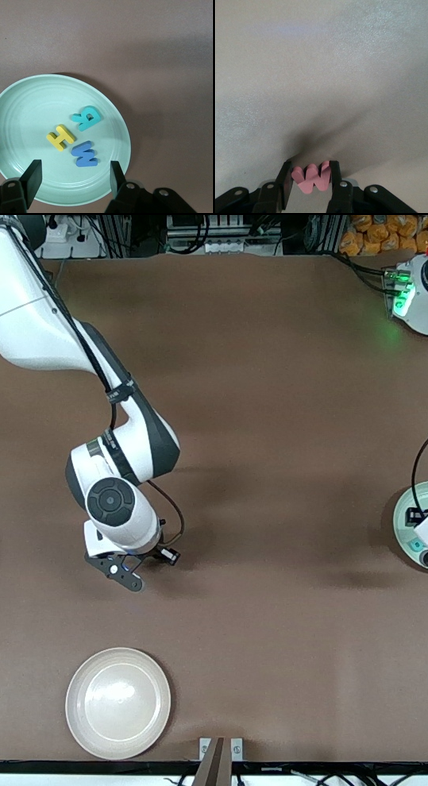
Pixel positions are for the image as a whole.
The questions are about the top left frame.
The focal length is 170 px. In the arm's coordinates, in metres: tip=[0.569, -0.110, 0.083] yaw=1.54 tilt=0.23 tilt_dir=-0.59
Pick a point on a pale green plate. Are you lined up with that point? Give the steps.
Pale green plate: pixel (14, 133)
Where the gripper would land: (86, 135)
Offset right in the picture ≈ -0.109 m
Offset up in the picture ≈ 0.000 m
Picture right, in the arm's axes = (cos(yaw), sin(yaw)) = (cos(1.54), sin(1.54)) = (0.031, 1.000)
Picture up, in the arm's axes = (-sin(yaw), cos(yaw)) = (-1.000, 0.031)
Move = offset right × picture right + offset up × picture up = -0.109 × (0.031, 1.000) + 0.000 × (-1.000, 0.031) = (-0.003, -0.109) m
Target = tip + move = (0.569, -0.110) + (-0.003, -0.109) = (0.566, -0.219) m
Length of the move = √((-0.003)² + (-0.109)²) = 0.109 m
Lined up (within 0.02 m)? 0.109 ≥ 0.02, so no
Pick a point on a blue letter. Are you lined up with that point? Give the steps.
Blue letter: pixel (86, 155)
Where the gripper would land: (86, 135)
Offset right in the picture ≈ 0.000 m
Offset up in the picture ≈ -0.027 m
Picture right, in the arm's axes = (cos(yaw), sin(yaw)) = (cos(1.54), sin(1.54)) = (0.031, 1.000)
Picture up, in the arm's axes = (-sin(yaw), cos(yaw)) = (-1.000, 0.031)
Move = offset right × picture right + offset up × picture up = 0.000 × (0.031, 1.000) + (-0.027) × (-1.000, 0.031) = (0.027, -0.001) m
Target = tip + move = (0.569, -0.110) + (0.027, -0.001) = (0.596, -0.111) m
Length of the move = √(0.027² + (-0.001)²) = 0.027 m
Lined up (within 0.02 m)? 0.027 ≥ 0.02, so no
